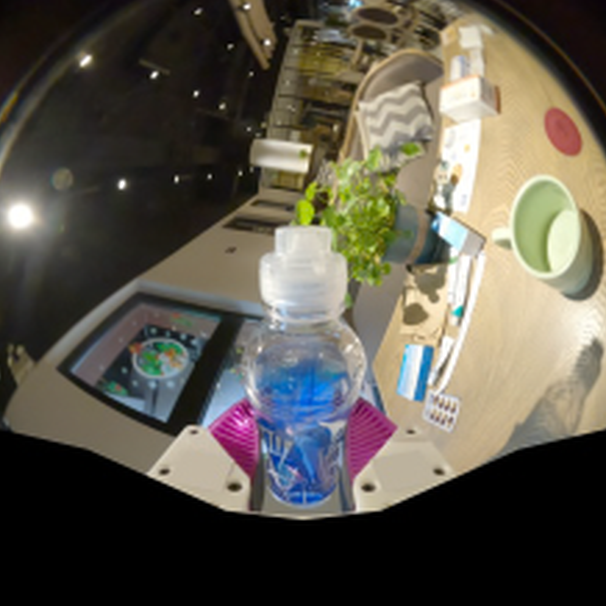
Question: Depth reading at the table near (385, 371) (m)? Tell me briefly. Write "N/A" for anything that's not in the picture.
Answer: About 0.60 metres from the camera.

Question: is there a leafy green plant here
Answer: yes

